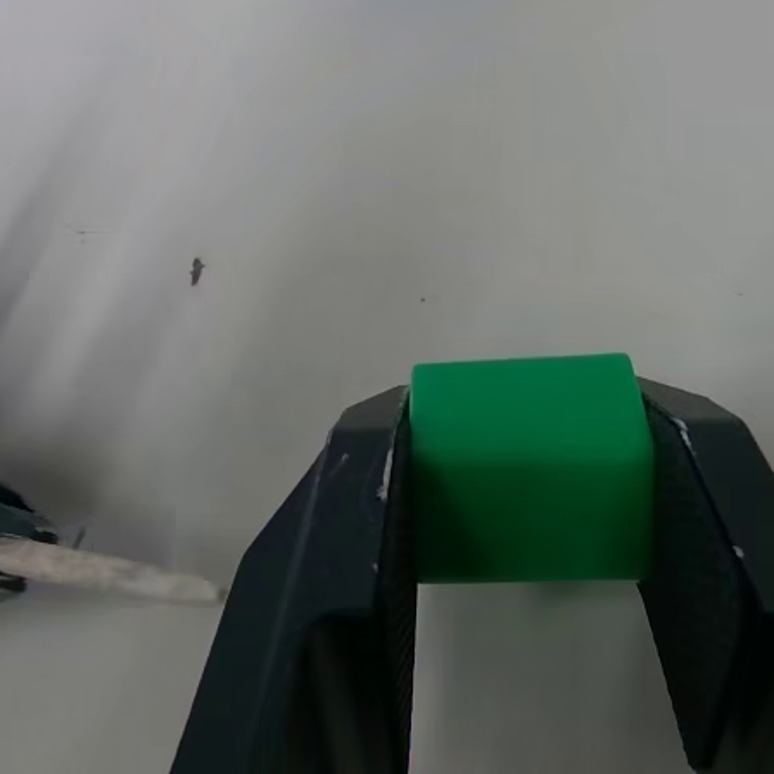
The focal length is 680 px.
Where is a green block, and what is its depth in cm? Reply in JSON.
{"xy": [531, 450], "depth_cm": 7.7}
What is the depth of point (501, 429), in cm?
7.8
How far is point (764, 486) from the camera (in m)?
0.064
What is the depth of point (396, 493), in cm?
6.9
